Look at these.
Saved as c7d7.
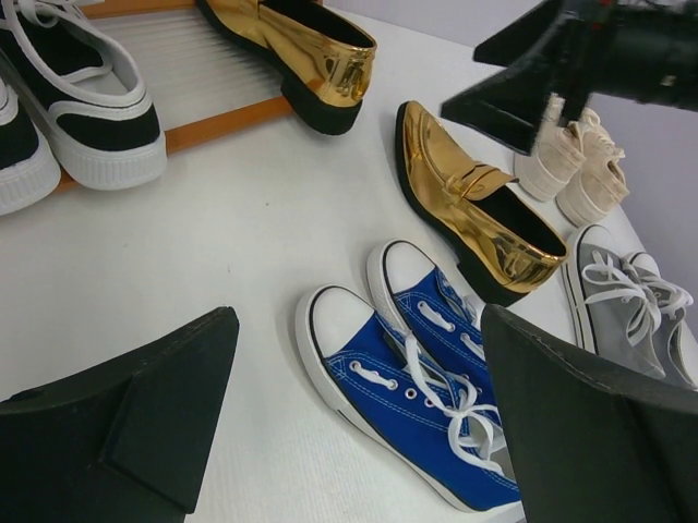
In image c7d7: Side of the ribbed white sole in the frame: left.
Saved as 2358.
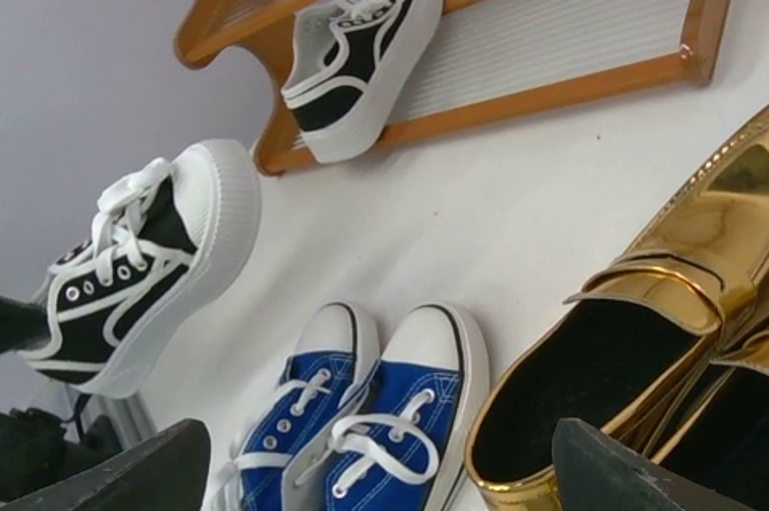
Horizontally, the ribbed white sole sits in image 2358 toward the left.
